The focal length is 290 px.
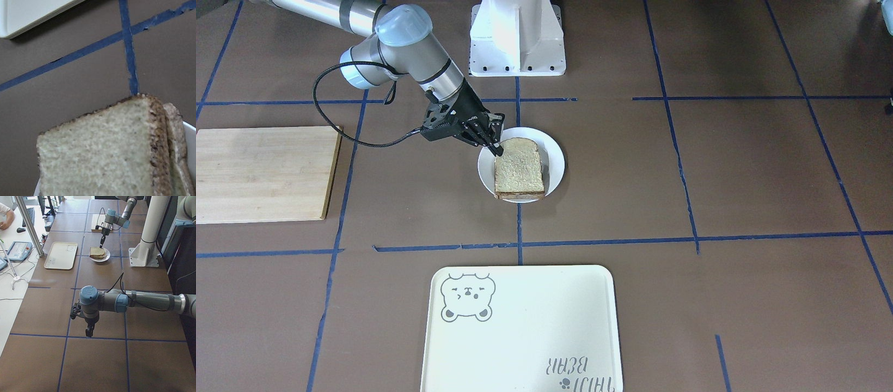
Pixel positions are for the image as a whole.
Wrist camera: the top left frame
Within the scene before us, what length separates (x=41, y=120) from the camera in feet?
1.186

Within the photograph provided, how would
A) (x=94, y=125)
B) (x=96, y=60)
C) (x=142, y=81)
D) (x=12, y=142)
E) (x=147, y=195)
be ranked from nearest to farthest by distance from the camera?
(x=147, y=195) < (x=94, y=125) < (x=142, y=81) < (x=96, y=60) < (x=12, y=142)

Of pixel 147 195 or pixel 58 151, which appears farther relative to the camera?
pixel 58 151

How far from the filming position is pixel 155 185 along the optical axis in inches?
5.14

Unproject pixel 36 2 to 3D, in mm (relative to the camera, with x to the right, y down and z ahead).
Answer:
(-80, -126, 397)

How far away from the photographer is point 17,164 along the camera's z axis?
37.6 cm

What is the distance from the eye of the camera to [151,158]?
0.135 meters

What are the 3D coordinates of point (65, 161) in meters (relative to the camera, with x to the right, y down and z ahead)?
(-0.019, 0.037, 0.169)

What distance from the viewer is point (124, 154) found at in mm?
143

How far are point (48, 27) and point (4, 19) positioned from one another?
0.084 meters

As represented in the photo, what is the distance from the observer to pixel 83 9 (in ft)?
1.142

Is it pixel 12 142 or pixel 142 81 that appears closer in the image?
pixel 142 81

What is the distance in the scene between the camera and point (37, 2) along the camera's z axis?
39.5cm

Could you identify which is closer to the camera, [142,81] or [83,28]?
[142,81]

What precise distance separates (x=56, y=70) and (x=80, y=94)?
0.054 metres

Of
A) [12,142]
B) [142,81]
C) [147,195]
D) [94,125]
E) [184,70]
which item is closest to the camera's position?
[147,195]

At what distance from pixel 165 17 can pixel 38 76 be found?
0.598 ft

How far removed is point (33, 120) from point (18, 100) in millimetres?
44

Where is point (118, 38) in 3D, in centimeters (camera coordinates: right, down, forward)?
(2.2, -6.4, 30.9)

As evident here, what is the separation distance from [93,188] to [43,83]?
24.1 cm

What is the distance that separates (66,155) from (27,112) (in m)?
0.225

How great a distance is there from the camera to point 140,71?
0.285m

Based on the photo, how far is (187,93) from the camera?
9.89 inches
